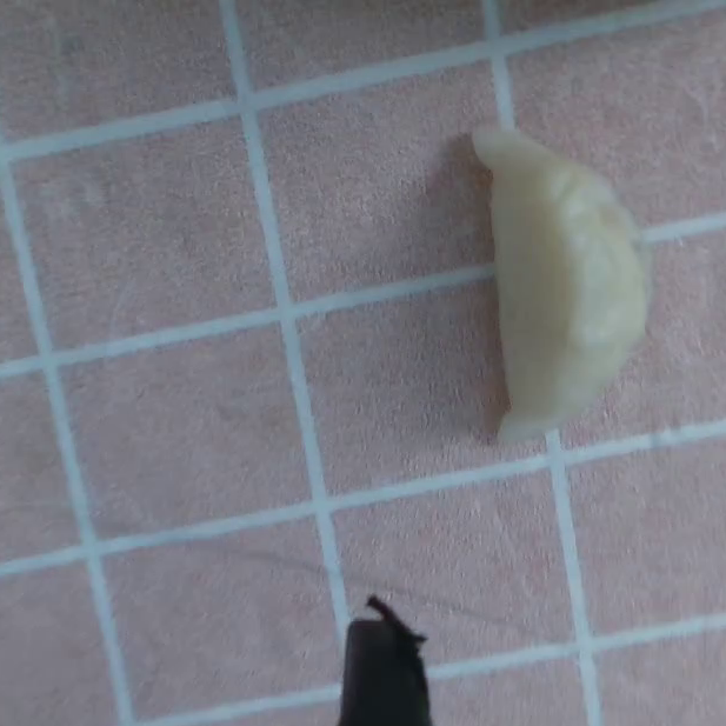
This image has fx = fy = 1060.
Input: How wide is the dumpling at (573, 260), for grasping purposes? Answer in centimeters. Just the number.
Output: 3
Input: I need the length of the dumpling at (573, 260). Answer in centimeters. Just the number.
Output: 5
